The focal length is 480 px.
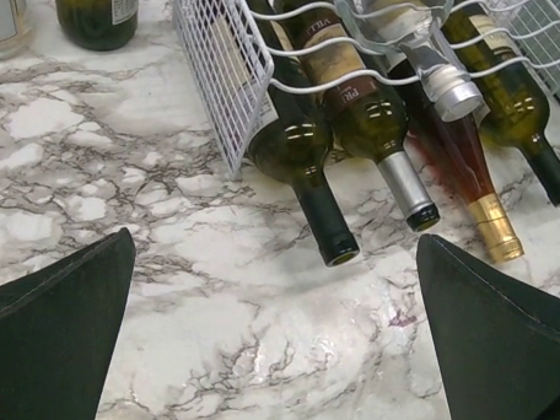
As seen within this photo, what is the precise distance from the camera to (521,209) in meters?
0.513

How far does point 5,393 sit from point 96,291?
0.039 meters

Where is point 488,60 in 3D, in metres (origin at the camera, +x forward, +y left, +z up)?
(0.503, -0.225, 0.161)

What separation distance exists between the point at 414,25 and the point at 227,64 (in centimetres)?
15.0

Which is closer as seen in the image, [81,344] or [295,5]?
[81,344]

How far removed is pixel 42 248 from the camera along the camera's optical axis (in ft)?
1.195

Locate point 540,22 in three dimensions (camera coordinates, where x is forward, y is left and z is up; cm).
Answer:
(53.4, -30.4, 21.7)

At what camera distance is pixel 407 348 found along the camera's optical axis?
0.402m

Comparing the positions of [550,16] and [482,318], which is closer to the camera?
[482,318]

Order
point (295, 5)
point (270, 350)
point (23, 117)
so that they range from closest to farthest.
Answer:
point (270, 350) < point (23, 117) < point (295, 5)

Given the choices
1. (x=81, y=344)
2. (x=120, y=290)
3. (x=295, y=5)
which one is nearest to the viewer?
(x=81, y=344)

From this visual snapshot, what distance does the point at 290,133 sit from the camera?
15.11 inches

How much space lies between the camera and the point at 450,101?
34.0 cm

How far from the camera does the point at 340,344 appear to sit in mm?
389

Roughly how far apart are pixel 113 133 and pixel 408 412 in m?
0.337

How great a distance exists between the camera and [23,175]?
388 millimetres

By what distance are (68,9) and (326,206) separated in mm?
291

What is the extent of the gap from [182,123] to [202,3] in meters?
0.109

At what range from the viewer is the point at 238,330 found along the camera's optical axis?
1.225 feet

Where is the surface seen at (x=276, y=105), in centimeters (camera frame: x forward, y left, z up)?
(38.7, 0.2, 8.5)

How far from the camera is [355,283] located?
419mm

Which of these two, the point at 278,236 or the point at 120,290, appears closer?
the point at 120,290

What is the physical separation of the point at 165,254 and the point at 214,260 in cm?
3.9
